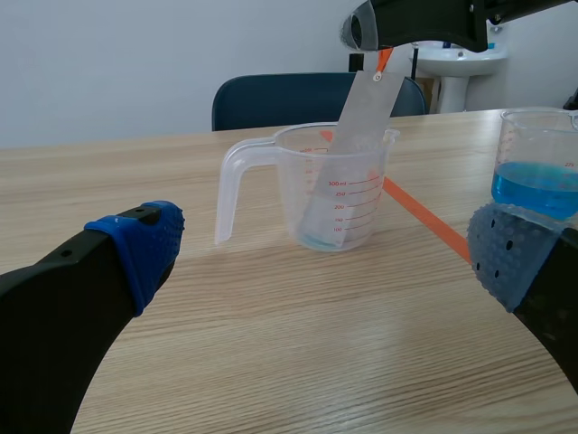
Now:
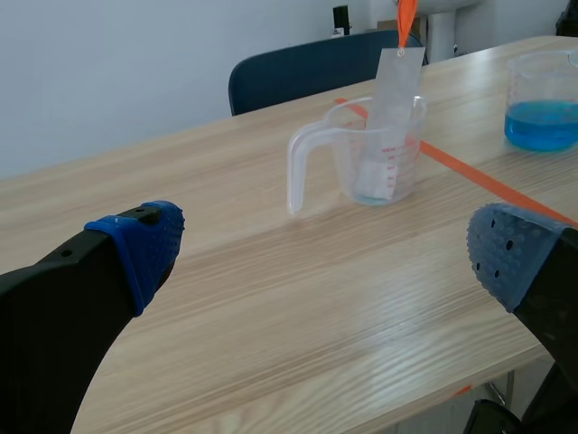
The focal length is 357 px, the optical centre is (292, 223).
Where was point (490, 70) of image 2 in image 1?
[490, 129]
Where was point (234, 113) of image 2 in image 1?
[214, 129]
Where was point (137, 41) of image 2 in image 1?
[142, 47]
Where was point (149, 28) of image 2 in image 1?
[157, 37]
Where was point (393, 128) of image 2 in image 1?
[344, 157]
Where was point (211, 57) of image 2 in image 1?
[217, 77]
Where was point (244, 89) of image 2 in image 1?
[228, 107]
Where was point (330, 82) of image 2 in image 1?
[322, 116]
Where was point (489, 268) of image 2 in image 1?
on the gripper
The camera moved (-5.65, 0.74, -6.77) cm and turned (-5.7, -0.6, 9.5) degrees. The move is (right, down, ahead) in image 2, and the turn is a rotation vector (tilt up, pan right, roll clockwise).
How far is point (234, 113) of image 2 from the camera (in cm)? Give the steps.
In image 1: (214, 129)
Lens distortion: small
With the camera's turn undone = (214, 129) rotated by (5.7, 0.6, -9.5) degrees = (198, 105)
Disparity in x = 198 - 234 = -36 px
Pixels from centre = 198 - 292 = -94 px
Depth = (focal length × move right - pixels from centre × move ahead) / disparity = (357 × (-5.65) - (-94) × (-6.77)) / (-36) = (-2017.05 - 636.38) / (-36) = -2653.43 / (-36) = 73.7 cm
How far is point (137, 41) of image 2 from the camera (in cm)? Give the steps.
In image 1: (142, 47)
Lens distortion: small
With the camera's turn undone = (142, 47) rotated by (5.7, 0.6, -9.5) degrees = (107, 31)
Disparity in x = 107 - 137 = -30 px
Pixels from centre = 107 - 292 = -185 px
Depth = (focal length × move right - pixels from centre × move ahead) / disparity = (357 × (-5.65) - (-185) × (-6.77)) / (-30) = (-2017.05 - 1252.45) / (-30) = -3269.5 / (-30) = 109.0 cm
